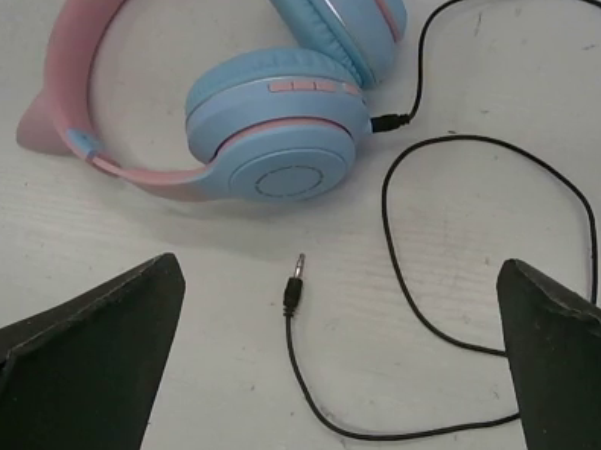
> If this picture were projected onto a screen, which side would the pink headband be on for the audience in front: left or right? Answer in JSON.
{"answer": "left"}
> If the picture were mirrored horizontally, on which side of the pink headband would the blue ear cup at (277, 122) show up, left or right? Answer in JSON.
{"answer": "left"}
